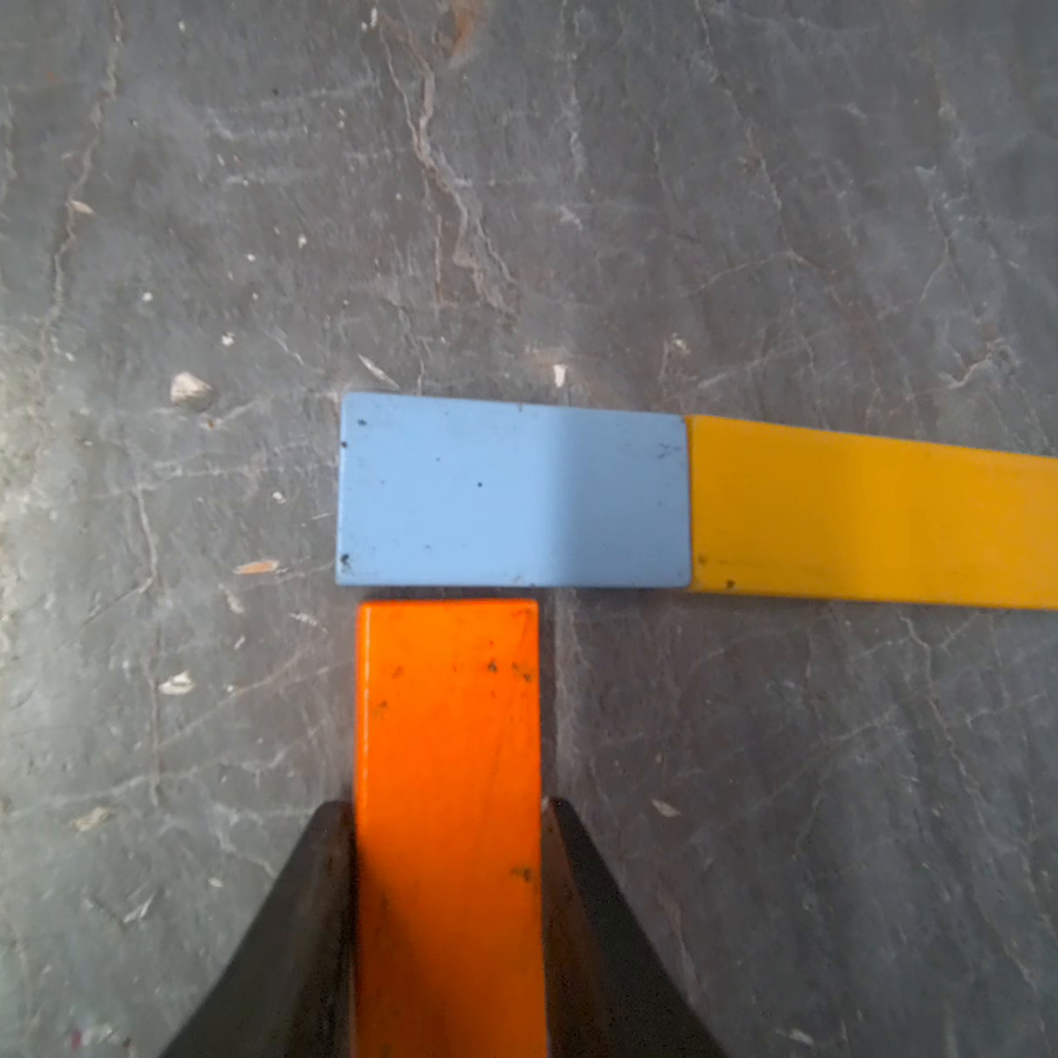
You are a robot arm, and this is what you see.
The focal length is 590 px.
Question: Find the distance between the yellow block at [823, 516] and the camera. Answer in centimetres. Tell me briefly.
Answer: Somewhere near 10.8 centimeters.

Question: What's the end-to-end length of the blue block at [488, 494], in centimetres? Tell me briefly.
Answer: Estimated 6.0 centimeters.

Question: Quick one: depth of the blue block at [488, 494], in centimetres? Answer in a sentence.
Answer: It's roughly 9.6 centimeters from the lens.

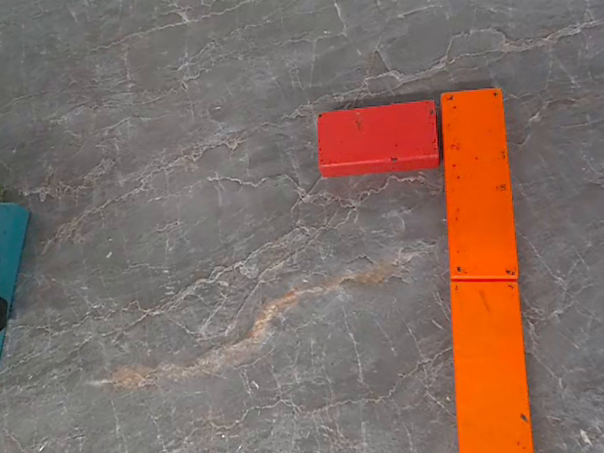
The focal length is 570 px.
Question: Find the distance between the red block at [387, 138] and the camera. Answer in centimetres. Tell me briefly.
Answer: Somewhere near 28.8 centimeters.

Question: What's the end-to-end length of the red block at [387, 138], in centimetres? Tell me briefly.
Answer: Estimated 6.0 centimeters.

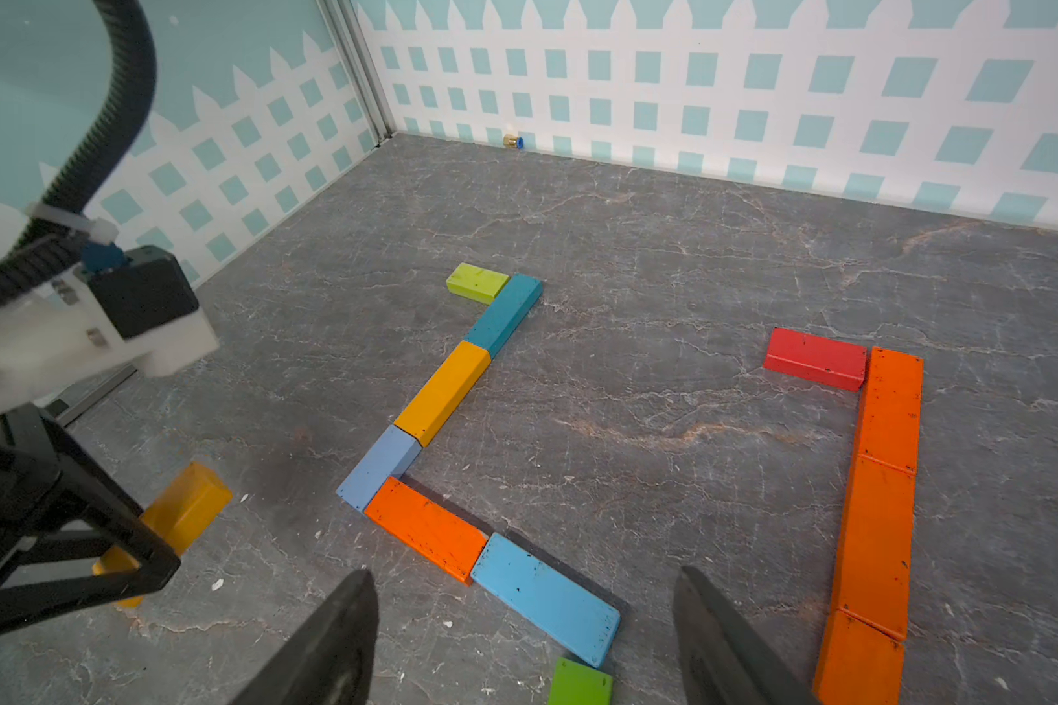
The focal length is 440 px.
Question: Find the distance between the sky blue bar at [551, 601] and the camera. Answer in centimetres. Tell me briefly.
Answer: Somewhere near 24.9 centimeters.

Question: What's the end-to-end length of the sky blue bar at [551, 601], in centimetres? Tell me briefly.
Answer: Estimated 8.7 centimeters.

